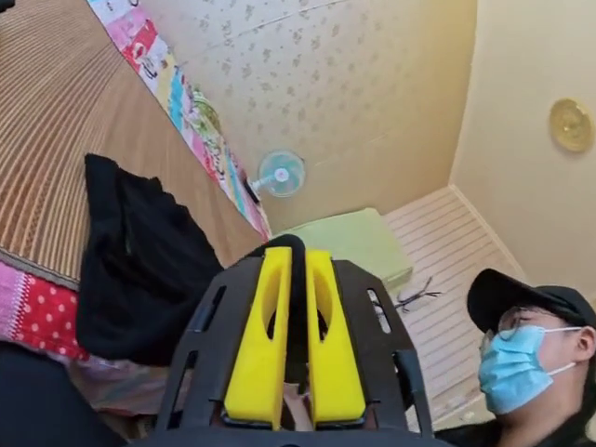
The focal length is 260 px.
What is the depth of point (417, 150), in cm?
264.0
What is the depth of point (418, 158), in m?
2.764
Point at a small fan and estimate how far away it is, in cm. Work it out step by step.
Position in the image: (281, 172)
Edge pixels: (272, 195), (291, 151)
Size in pixels = sqrt((291 - 272)**2 + (195 - 151)**2) = 48 px
Actual size ~ 35.9 cm
Depth = focal length * actual size / size in pixels = 260 * 35.9 / 48 = 194.5 cm
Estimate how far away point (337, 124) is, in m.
2.065
